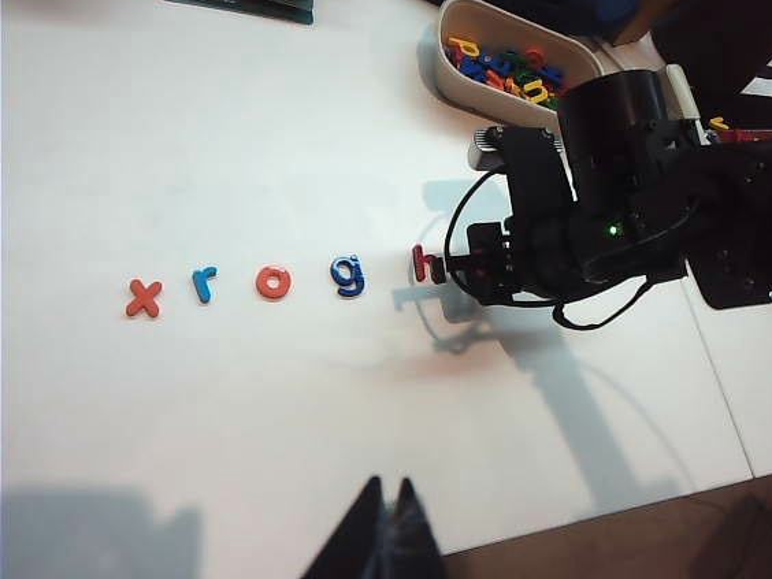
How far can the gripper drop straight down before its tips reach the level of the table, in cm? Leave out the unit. 33.6
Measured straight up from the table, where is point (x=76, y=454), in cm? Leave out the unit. 0.0
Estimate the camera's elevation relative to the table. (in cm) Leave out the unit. 43.3
